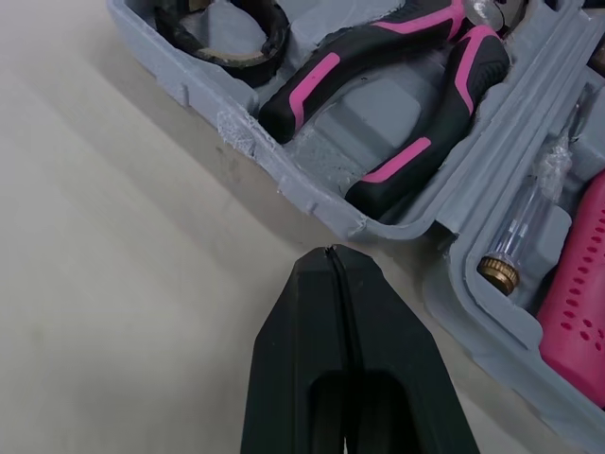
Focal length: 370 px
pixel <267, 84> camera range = 12.5 cm
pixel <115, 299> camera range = 10.1 cm
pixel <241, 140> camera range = 10.3 cm
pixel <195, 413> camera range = 9.4 cm
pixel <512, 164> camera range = 11.7 cm
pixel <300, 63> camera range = 12.6 cm
